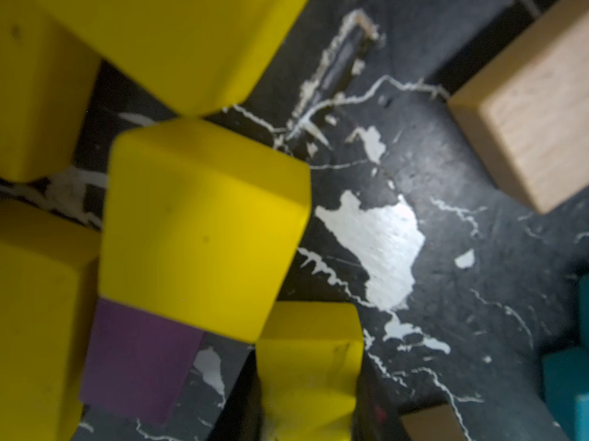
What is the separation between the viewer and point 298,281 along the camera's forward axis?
0.272 ft

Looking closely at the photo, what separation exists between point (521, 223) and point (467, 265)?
0.059 feet

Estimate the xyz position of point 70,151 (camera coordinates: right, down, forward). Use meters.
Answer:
(-0.056, -0.016, 0.070)

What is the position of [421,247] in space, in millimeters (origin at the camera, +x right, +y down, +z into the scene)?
(37, 7, 76)

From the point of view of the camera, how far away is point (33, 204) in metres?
0.08

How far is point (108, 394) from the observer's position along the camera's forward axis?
3.43 inches

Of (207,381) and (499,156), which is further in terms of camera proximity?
(207,381)

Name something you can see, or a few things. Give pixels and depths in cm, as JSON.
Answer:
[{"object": "yellow block", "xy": [308, 377], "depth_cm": 7.6}]

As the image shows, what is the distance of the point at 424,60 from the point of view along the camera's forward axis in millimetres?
58

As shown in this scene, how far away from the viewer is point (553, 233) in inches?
2.87

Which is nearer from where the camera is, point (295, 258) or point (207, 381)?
point (295, 258)

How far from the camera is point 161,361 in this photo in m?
0.08

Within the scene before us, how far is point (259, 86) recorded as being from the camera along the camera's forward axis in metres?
0.06

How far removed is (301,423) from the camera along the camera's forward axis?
83 mm

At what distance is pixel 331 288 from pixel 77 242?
0.07m

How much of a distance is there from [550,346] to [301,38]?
0.12 m

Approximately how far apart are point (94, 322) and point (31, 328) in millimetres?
14
